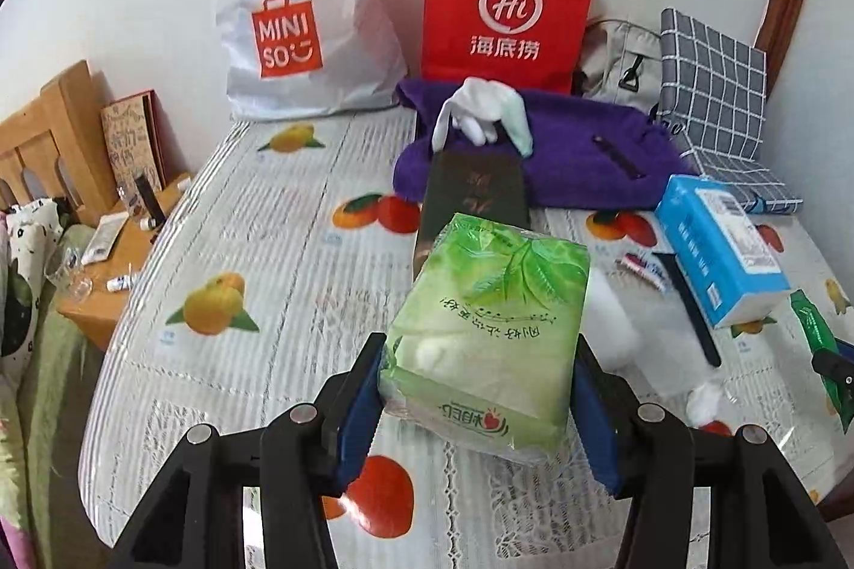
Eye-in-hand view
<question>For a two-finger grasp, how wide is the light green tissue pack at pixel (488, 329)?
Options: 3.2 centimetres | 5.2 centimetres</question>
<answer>5.2 centimetres</answer>
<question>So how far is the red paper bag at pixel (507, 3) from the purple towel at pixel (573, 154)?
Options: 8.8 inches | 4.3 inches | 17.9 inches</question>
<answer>8.8 inches</answer>
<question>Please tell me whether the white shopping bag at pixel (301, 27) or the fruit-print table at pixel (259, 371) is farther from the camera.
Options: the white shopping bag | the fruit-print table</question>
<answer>the white shopping bag</answer>
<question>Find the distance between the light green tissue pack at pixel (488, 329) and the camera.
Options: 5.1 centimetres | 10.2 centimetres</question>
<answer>10.2 centimetres</answer>
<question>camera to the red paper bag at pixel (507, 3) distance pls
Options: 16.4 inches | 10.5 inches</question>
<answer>16.4 inches</answer>
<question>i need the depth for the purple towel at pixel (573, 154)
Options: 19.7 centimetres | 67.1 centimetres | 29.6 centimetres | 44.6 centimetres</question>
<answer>44.6 centimetres</answer>
